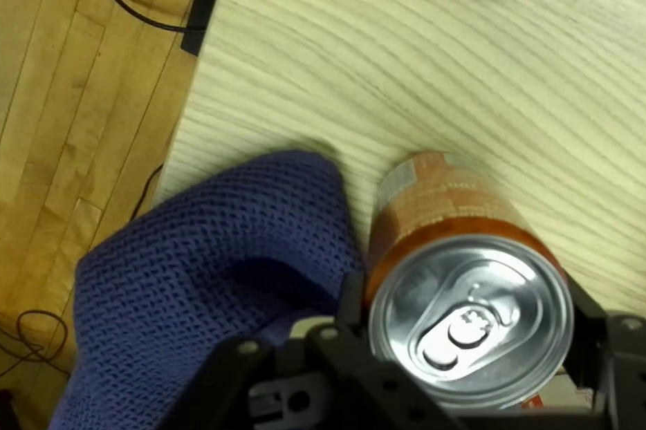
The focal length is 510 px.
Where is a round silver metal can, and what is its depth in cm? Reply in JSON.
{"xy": [470, 320], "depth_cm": 13.0}
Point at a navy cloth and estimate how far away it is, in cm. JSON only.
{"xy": [187, 281], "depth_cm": 20.5}
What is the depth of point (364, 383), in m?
0.10
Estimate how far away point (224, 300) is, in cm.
21.1
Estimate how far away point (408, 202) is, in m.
0.16
